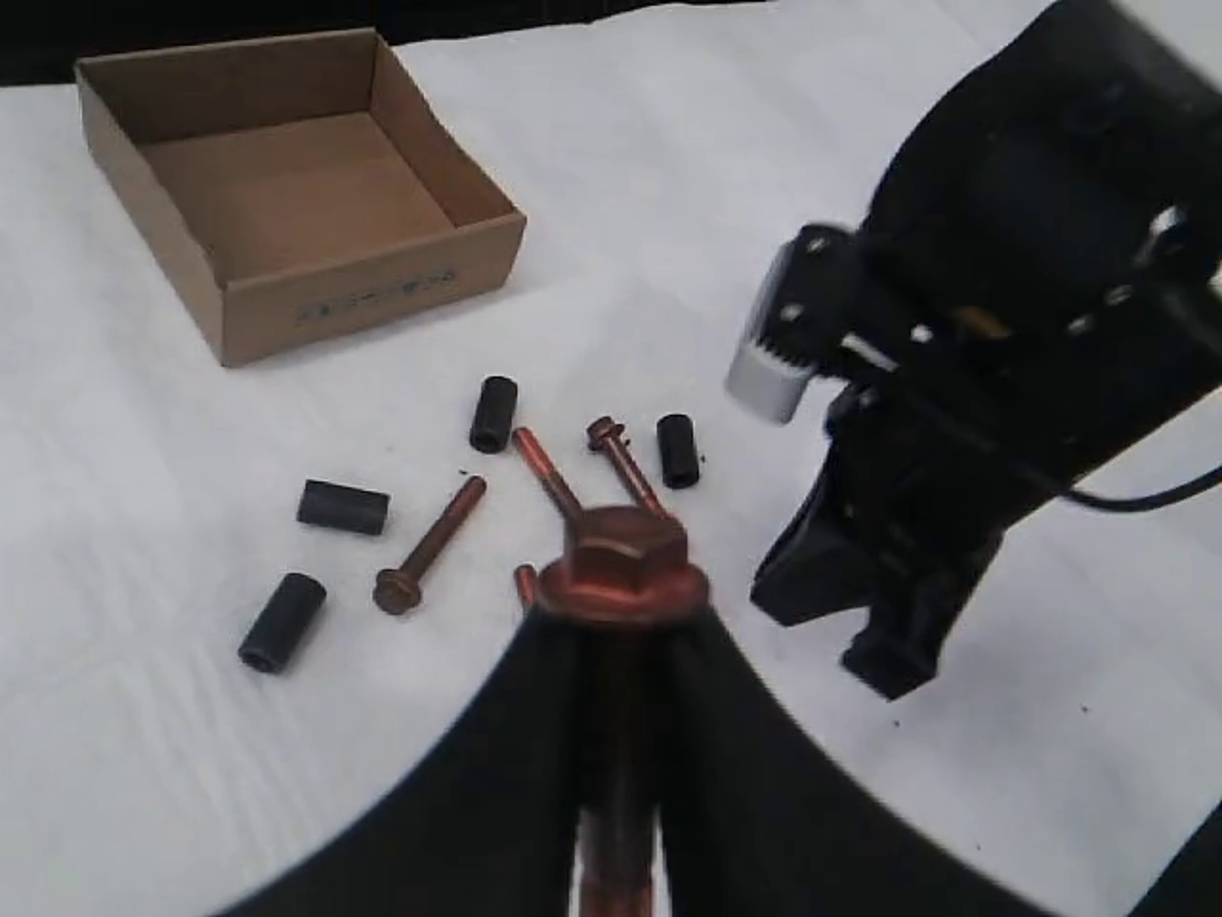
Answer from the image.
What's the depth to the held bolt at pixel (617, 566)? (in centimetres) about 10.2 centimetres
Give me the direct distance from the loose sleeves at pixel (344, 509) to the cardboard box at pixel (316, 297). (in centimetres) about 9.4 centimetres
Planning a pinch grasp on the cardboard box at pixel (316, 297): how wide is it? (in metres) about 0.153 metres
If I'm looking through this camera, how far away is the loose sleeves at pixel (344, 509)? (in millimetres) about 374 millimetres
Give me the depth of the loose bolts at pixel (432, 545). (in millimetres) about 383 millimetres
